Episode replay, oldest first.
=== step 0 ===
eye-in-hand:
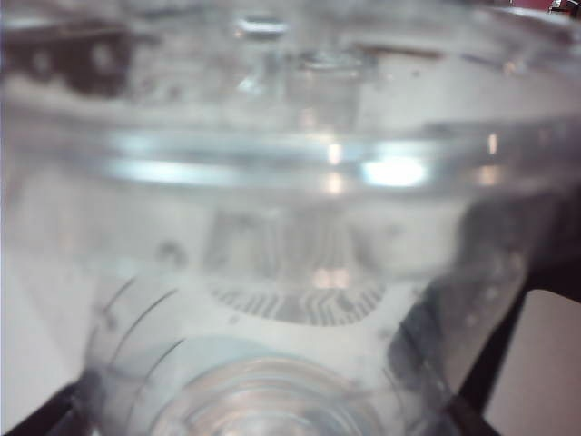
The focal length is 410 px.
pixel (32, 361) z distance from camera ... 18.1 cm
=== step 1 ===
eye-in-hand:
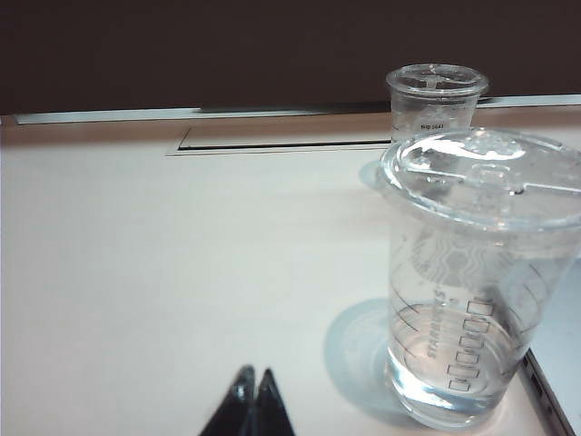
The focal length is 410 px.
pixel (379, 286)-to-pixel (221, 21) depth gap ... 28.1 cm
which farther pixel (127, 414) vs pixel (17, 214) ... pixel (17, 214)
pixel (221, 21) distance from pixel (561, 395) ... 61.0 cm
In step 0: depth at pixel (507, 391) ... 15.3 cm
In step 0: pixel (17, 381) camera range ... 17.2 cm
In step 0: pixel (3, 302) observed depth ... 21.0 cm
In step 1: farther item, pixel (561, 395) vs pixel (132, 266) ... pixel (132, 266)
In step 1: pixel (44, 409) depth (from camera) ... 24.8 cm
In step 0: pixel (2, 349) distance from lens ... 18.6 cm
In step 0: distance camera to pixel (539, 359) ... 16.7 cm
